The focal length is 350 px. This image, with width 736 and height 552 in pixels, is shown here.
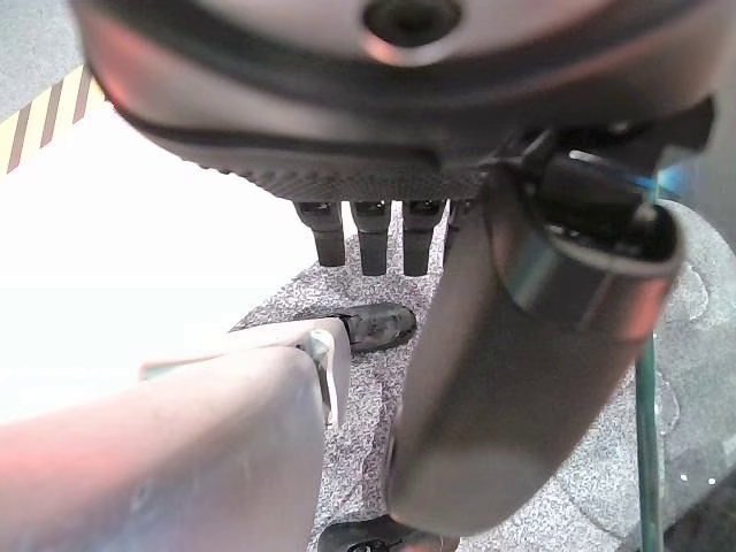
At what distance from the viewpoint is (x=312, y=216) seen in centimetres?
13.6

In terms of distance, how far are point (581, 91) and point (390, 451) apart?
88 mm

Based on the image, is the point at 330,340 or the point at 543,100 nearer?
the point at 543,100

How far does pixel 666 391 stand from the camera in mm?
524

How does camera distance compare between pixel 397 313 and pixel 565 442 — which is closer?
pixel 565 442

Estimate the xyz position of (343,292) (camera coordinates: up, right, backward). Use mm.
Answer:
(-3, -62, -506)

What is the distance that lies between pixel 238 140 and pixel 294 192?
0.029m

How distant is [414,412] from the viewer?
0.246 ft

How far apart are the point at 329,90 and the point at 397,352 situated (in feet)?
1.572

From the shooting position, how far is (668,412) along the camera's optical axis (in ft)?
1.707

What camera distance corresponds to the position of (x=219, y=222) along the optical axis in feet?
1.672

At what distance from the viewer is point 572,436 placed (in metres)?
0.063

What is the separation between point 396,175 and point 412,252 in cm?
12.4

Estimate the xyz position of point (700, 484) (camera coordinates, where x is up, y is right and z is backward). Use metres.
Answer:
(-0.288, 0.468, -0.507)

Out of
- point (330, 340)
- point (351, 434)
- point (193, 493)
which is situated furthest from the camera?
point (351, 434)

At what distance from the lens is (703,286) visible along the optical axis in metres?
0.552

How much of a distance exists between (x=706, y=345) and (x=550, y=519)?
36.2 cm

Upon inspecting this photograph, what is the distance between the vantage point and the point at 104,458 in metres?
0.068

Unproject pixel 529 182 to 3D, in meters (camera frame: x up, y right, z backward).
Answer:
(0.016, 0.021, -0.051)

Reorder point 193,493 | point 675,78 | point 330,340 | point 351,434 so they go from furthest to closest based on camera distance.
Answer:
point 351,434 > point 330,340 > point 193,493 > point 675,78

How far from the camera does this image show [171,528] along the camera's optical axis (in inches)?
2.76

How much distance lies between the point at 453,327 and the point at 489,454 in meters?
0.029

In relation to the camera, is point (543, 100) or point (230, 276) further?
point (230, 276)
